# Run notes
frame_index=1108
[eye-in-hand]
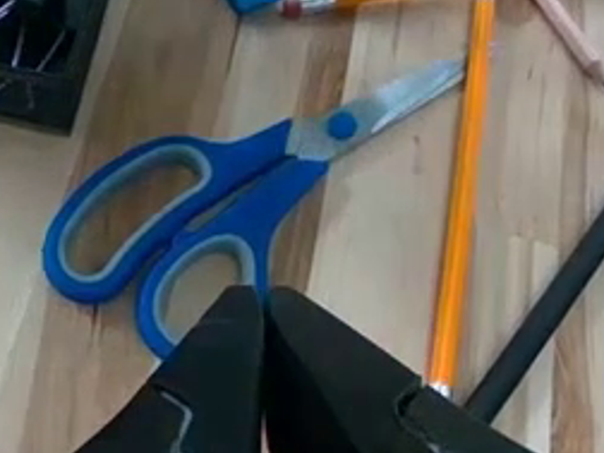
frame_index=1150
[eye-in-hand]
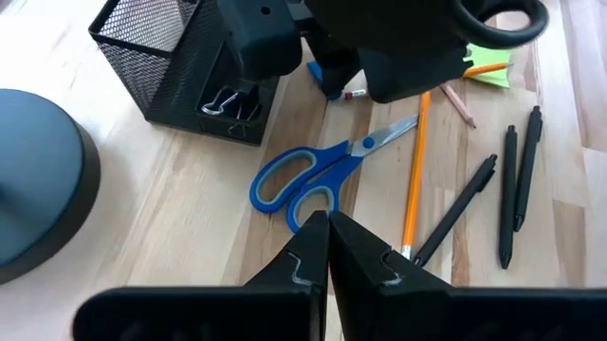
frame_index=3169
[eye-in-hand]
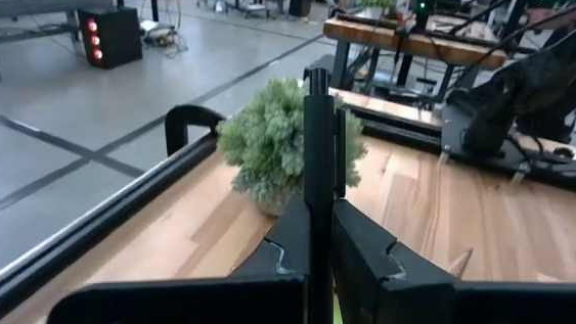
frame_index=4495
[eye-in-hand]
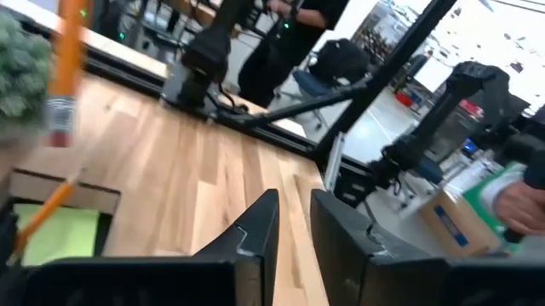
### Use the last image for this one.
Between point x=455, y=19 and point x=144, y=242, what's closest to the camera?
point x=144, y=242

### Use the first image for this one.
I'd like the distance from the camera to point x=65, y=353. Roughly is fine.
Roughly 0.24 m from the viewpoint.

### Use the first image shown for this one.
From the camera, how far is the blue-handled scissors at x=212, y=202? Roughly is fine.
About 0.26 m.

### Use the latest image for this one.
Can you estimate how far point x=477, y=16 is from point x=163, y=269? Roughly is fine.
It's about 5.89 m.

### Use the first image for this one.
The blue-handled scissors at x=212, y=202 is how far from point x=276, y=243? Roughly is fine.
Just about 0.03 m.

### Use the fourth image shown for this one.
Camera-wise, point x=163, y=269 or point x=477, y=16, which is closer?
Point x=163, y=269, by the look of it.

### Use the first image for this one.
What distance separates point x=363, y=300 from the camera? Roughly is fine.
That's 0.27 m.

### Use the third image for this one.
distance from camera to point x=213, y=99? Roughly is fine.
Looks like 2.69 m.

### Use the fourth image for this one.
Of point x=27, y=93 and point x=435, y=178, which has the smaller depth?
Point x=27, y=93 is nearer the lens.

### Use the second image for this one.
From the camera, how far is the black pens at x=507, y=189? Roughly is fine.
The depth is 0.27 m.

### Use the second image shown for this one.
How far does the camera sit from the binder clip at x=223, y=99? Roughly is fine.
About 0.26 m.

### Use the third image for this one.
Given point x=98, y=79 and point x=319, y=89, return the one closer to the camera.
Going with point x=319, y=89.

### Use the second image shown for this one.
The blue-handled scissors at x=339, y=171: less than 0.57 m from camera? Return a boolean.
true

